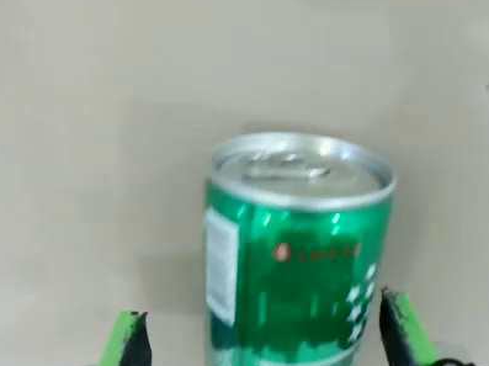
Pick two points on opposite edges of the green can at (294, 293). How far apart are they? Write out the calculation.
True size ~ 4.5 cm
Edges: (206, 290), (371, 297)
Size in pixels = sqrt((371 - 206)**2 + (297 - 290)**2) = 165 px
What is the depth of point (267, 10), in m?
0.12
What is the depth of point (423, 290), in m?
0.15
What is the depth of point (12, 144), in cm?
15.2
